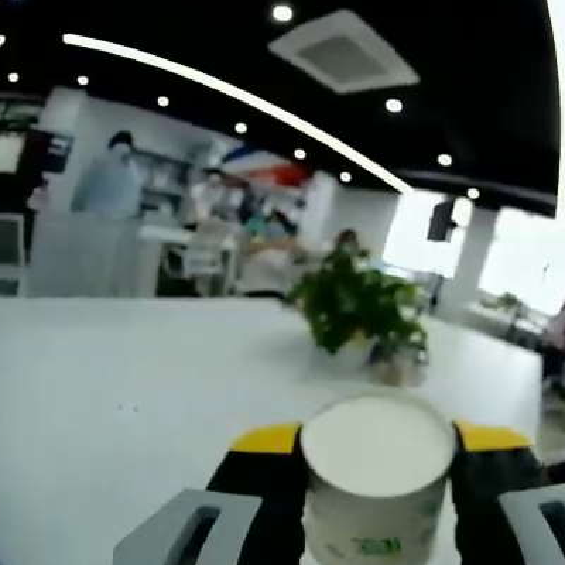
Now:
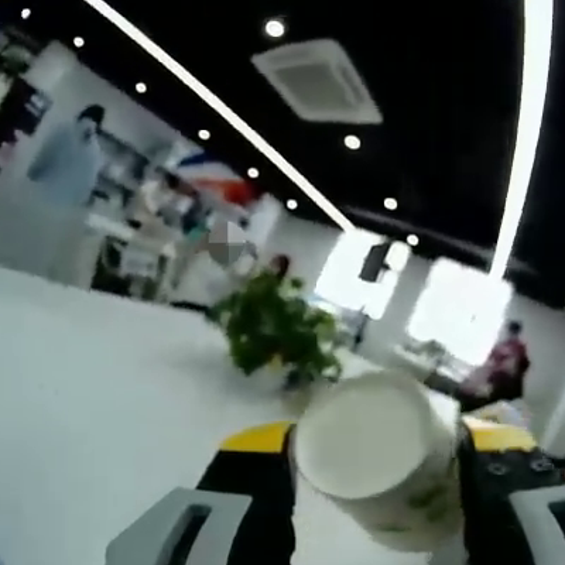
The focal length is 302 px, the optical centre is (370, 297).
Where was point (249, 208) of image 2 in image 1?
[303, 188]
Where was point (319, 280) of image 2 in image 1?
[386, 246]
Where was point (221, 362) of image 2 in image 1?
[302, 345]
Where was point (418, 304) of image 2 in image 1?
[488, 258]
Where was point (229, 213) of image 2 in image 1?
[284, 197]
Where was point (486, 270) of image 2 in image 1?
[552, 216]
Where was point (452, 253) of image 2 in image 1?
[516, 202]
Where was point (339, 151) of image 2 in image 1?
[383, 117]
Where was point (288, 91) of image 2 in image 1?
[316, 68]
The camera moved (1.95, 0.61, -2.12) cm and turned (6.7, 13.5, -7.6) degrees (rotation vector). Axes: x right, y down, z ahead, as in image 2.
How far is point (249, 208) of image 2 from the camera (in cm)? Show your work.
Same point in image 1: (303, 188)
Lens distortion: too large to triangulate
Depth by eye ~ 561.9 cm
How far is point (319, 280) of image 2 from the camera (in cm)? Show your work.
Same point in image 1: (386, 246)
Lens distortion: small
With the camera's turn undone = (386, 246) rotated by (-6.7, -13.5, 7.6) degrees = (319, 279)
Disparity in y = 279 - 280 = -1 px, too small to triangulate
Depth by eye ~ 581.3 cm
